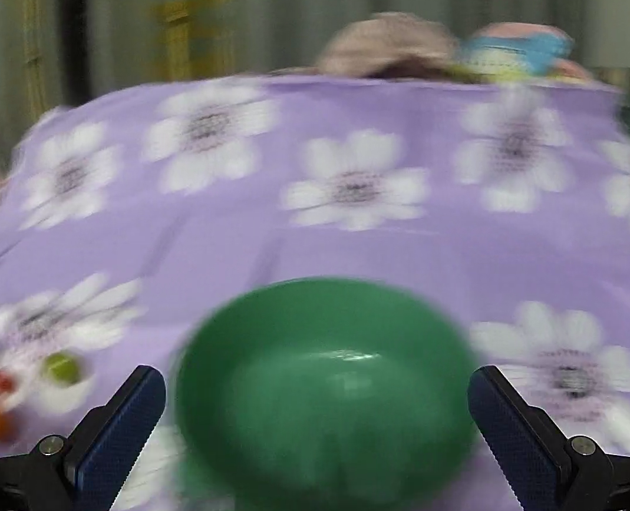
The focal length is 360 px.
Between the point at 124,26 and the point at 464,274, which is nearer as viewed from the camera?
the point at 464,274

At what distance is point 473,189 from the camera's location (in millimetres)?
608

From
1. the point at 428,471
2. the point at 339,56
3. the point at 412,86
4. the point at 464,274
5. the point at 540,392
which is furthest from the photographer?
the point at 339,56

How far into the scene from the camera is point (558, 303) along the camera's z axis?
387 millimetres

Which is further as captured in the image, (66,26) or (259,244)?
(66,26)

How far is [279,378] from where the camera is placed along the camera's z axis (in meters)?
0.297

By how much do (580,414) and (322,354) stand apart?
25.7 centimetres

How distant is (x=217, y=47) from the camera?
3.182 ft

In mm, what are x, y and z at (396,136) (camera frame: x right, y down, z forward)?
(144, -212, 611)

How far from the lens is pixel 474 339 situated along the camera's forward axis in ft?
1.100

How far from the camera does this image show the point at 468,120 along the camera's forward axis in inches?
22.76

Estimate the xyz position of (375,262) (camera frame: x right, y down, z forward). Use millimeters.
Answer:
(75, 8, 449)

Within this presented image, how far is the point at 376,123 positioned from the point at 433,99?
0.368 ft

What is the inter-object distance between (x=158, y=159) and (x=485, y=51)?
656 millimetres

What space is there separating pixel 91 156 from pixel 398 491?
764 mm

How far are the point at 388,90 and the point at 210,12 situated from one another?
2.353 feet

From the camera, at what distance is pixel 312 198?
2.022ft

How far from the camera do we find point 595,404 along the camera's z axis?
25.3 cm

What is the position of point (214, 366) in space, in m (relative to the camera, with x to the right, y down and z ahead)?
(-0.077, 0.085, 0.263)

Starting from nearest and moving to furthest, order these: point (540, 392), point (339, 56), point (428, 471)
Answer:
point (428, 471), point (540, 392), point (339, 56)

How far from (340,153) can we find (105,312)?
0.469 m

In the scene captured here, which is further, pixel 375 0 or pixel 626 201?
pixel 375 0

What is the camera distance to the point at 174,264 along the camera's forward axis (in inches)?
17.99
